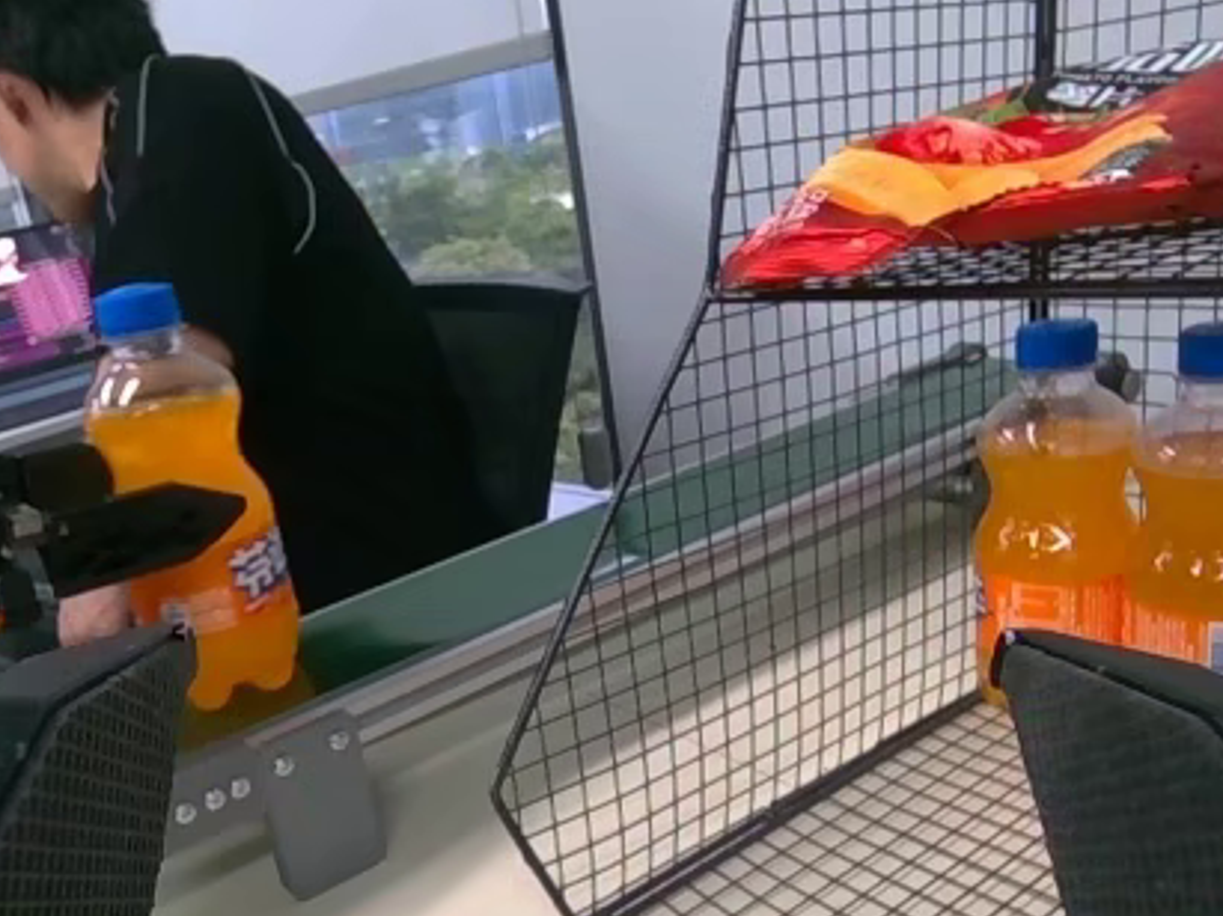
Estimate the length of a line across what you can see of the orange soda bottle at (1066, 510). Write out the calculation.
Physical size ≈ 5.2 cm
Opposite edges: (986, 510), (1129, 510)
Size in pixels = 1129 - 986 = 143 px
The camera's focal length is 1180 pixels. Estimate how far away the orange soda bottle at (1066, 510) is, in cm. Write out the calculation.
Distance = focal length · physical size / size in pixels = 1180 · 5.2 / 143 = 42.9 cm
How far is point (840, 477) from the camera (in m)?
0.597
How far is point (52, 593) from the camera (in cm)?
38.3
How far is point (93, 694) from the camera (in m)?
0.080
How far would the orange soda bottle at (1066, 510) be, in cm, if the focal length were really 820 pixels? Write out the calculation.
Distance = focal length · physical size / size in pixels = 820 · 5.2 / 143 = 29.8 cm
